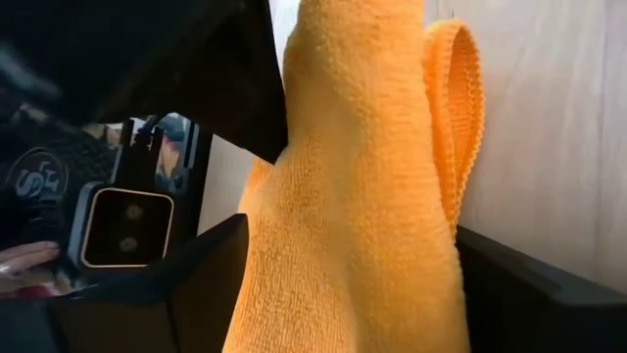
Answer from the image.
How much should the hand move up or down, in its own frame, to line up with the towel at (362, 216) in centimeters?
1.8 up
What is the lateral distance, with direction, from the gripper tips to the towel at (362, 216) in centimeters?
0.2 right
